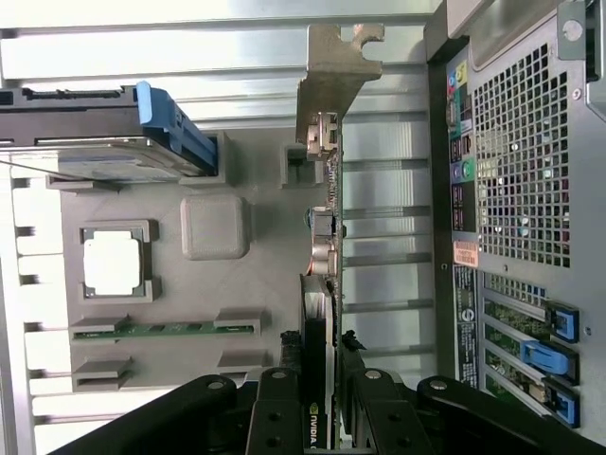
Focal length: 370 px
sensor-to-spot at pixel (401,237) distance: 31.6 centimetres.
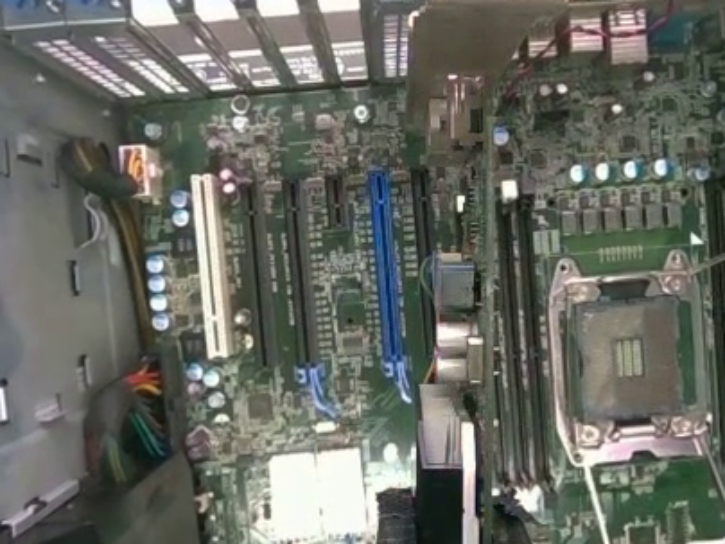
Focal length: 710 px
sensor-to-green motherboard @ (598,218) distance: 33.8 centimetres.
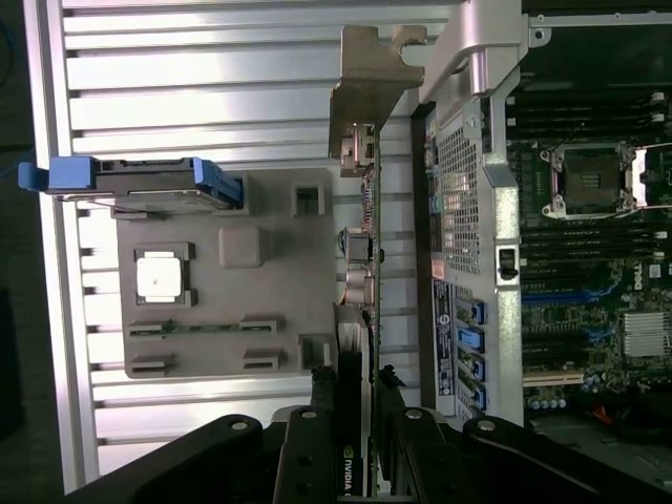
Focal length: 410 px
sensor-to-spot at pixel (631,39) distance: 28.6 centimetres.
